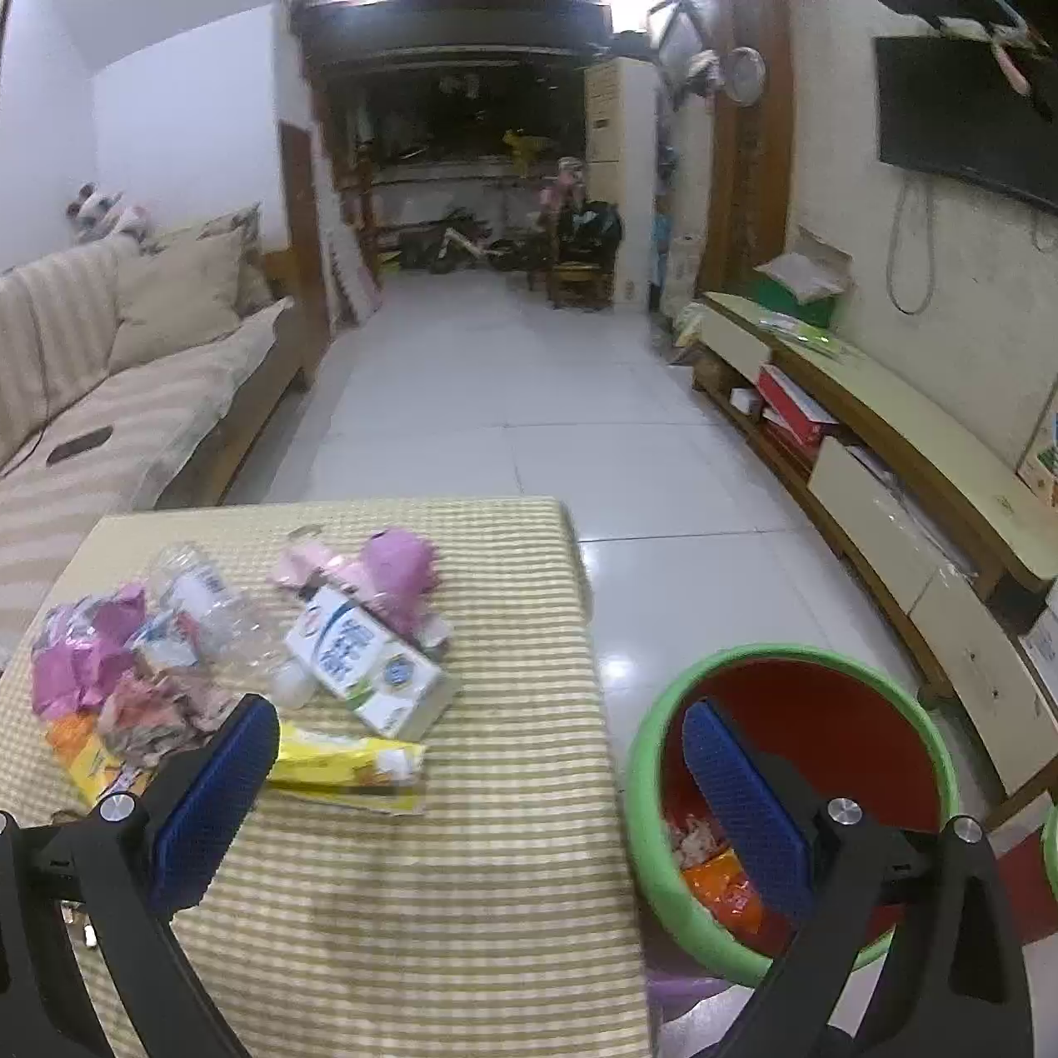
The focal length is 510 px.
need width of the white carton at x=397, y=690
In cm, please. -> 5.1
